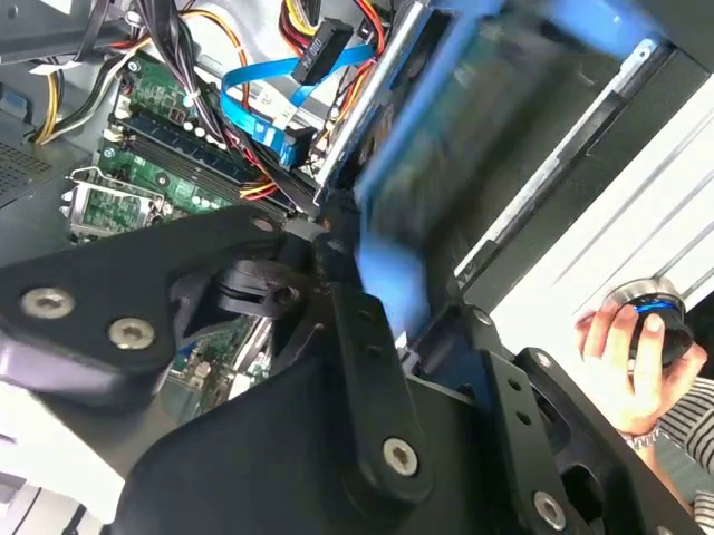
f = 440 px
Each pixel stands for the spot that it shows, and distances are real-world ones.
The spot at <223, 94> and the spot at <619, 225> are 0.350 m apart.
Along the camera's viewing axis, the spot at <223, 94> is 0.189 m out.
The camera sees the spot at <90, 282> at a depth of 0.069 m.
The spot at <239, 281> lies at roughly 0.103 m from the camera.
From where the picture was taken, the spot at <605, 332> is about 0.407 m away.
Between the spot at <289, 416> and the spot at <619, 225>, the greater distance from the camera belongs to the spot at <619, 225>.
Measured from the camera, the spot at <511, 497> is 0.065 m away.
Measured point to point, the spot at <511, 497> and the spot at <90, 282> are 0.072 m apart.
